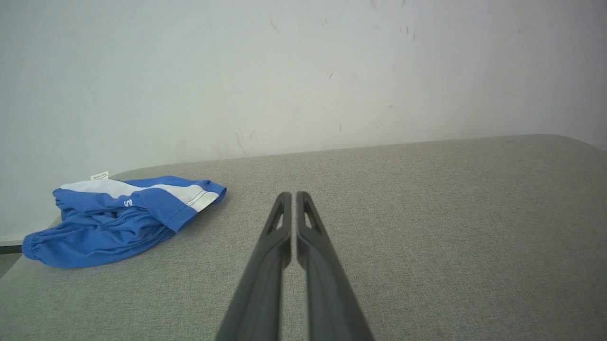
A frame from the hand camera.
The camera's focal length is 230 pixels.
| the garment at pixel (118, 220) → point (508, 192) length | 0.503 m |
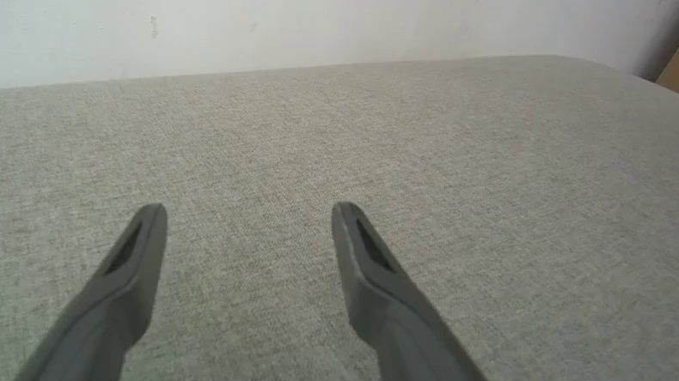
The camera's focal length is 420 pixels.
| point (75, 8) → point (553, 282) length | 0.395 m |
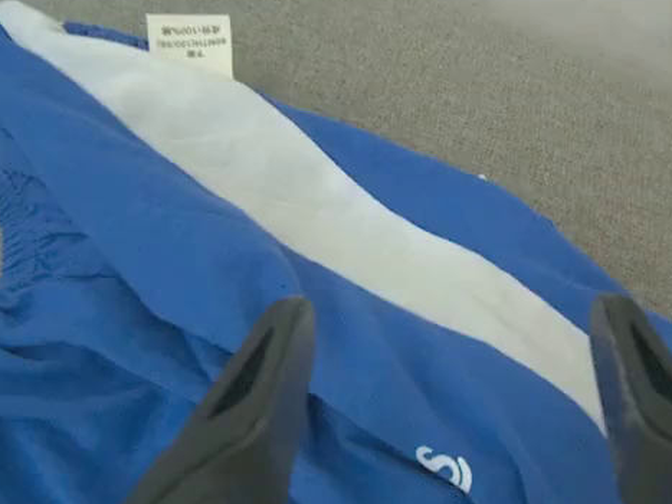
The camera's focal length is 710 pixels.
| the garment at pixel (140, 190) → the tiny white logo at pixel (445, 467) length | 0.112 m |
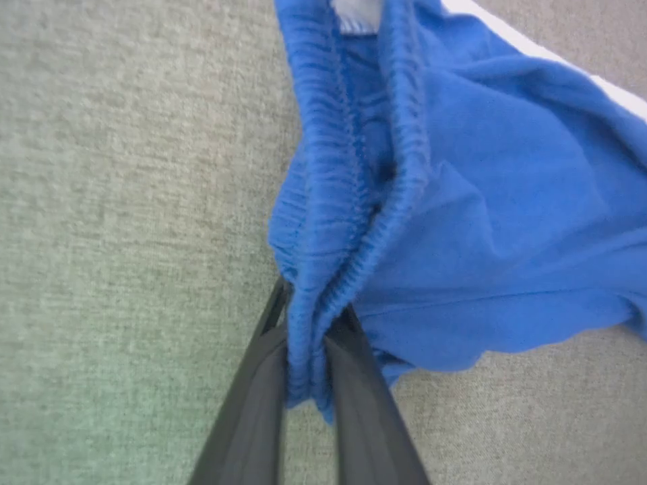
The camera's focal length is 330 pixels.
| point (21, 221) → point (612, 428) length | 0.252 m |
